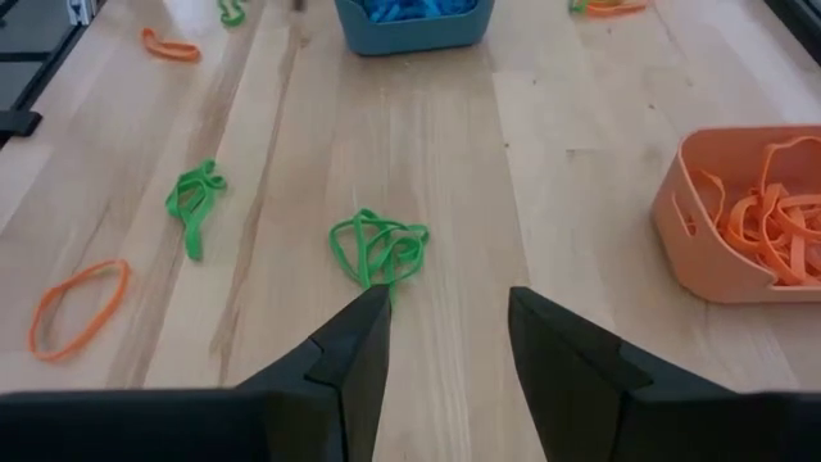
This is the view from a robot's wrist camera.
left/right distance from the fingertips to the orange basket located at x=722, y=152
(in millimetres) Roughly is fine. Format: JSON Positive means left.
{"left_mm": -188}
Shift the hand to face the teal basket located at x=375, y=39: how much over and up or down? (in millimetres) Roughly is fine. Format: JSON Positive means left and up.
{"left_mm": 45, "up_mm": 87}
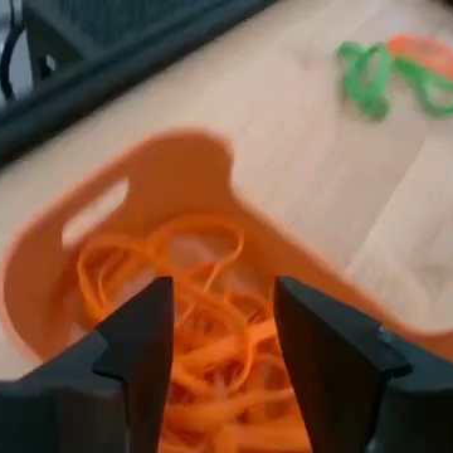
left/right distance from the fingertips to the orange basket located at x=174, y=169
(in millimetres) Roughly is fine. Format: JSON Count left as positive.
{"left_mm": 15}
